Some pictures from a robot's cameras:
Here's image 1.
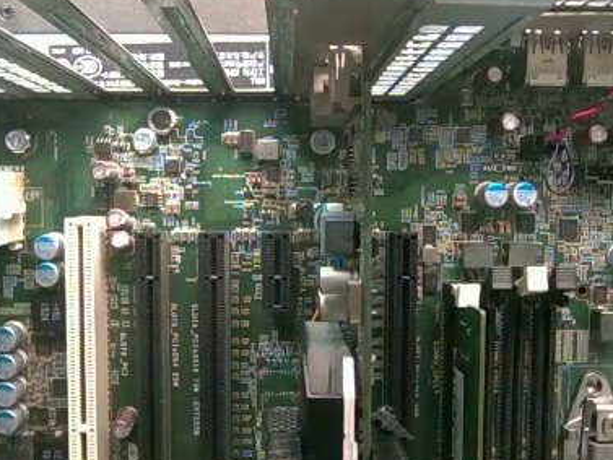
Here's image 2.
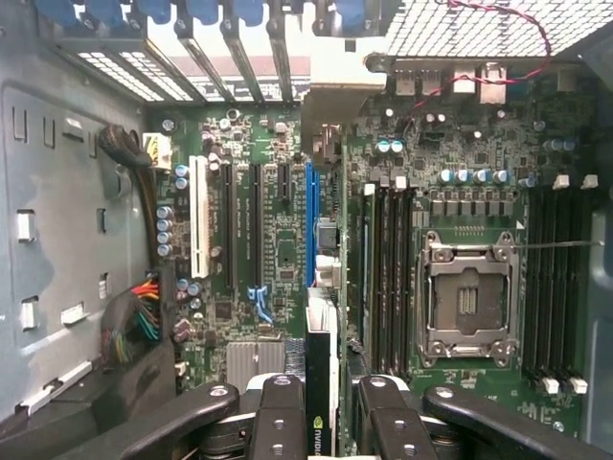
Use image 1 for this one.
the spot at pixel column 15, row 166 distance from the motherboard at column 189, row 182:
57 mm.
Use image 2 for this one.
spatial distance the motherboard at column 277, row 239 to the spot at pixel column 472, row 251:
143 mm.
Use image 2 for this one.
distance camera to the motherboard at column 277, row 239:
279 mm.
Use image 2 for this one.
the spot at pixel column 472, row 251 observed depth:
274 mm.
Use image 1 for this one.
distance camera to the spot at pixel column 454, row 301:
204 mm.
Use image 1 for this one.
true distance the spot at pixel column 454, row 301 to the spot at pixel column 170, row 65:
112 mm.
